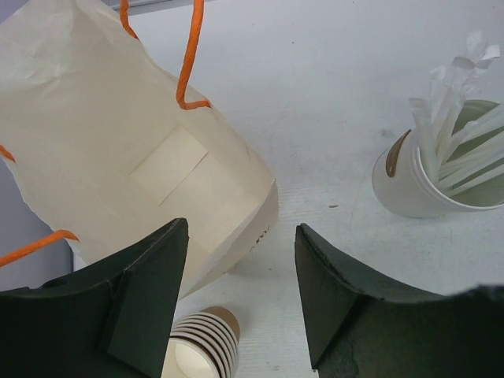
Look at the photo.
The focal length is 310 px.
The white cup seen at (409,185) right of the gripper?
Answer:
Yes
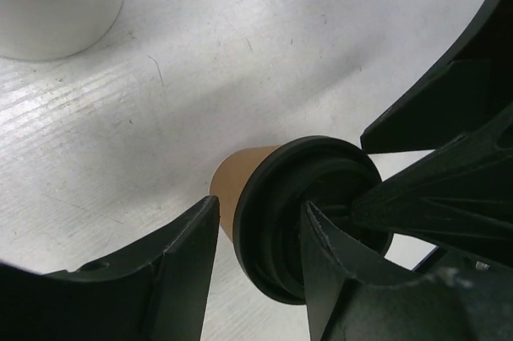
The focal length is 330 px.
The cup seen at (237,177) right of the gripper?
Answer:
No
